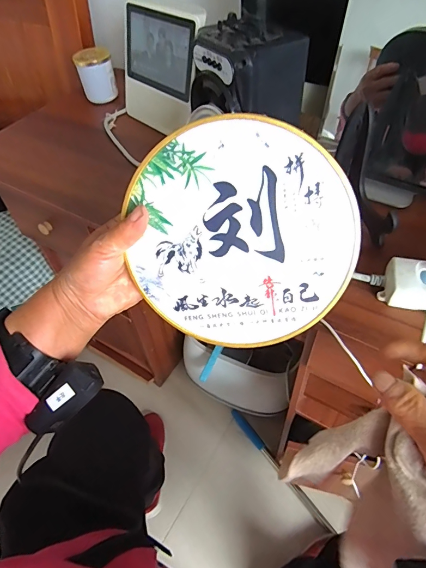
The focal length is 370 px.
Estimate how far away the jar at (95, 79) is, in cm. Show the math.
Edges: (87, 47), (106, 104)
Real size ≈ 12.1 cm
Apparent size = √((106 − 87)² + (104 − 47)²) = 60 px
Depth = focal length × real size / apparent size = 370 × 12.1 / 60 = 74.6 cm
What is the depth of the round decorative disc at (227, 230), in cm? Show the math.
Edges: (121, 212), (359, 212)
Real size ≈ 19.8 cm
Apparent size = 359 − 121 = 238 px
Depth = focal length × real size / apparent size = 370 × 19.8 / 238 = 30.8 cm
